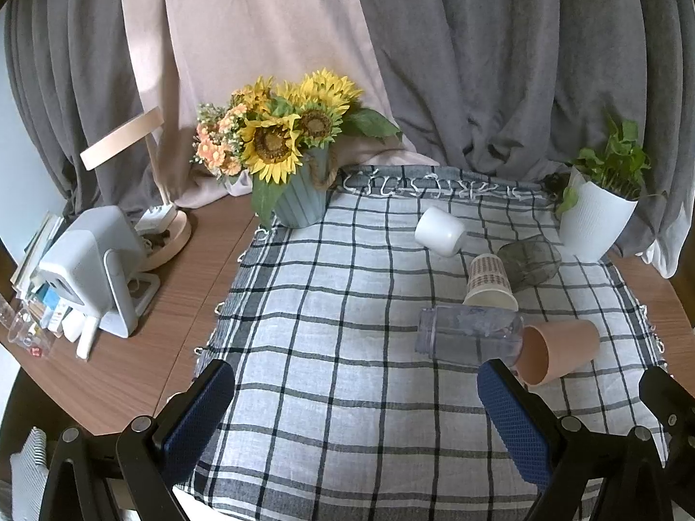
From the camera's view, to reach the sunflower vase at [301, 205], which way must the brown paper cup at [561, 347] travel horizontally?
1: left
2: right
Answer:
1: left
If the white cup at [440, 231] stays put, which way does the sunflower vase go to reach it, right or left?
1: left
2: right
Answer:
2: right
Tell me whether the sunflower vase needs to go down or up in the image to reach the brown paper cup at [561, 347].
1: up
2: down
Answer:
2: down
Is the white cup at [440, 231] too wide to fit between the fingers when they open to 0.1 m?
1: No
2: Yes
Answer:
1: No
To end up at the brown paper cup at [561, 347], does the sunflower vase have to move farther from the camera or closer to it?
1: farther
2: closer
Answer:
2: closer
The white cup at [440, 231] stays where it is. Does the brown paper cup at [561, 347] need to move up or down in the image to get there?
1: down
2: up
Answer:
2: up
to bring the brown paper cup at [561, 347] to the white cup at [440, 231], closer to camera or farther from camera?
1: closer
2: farther
Answer:
2: farther
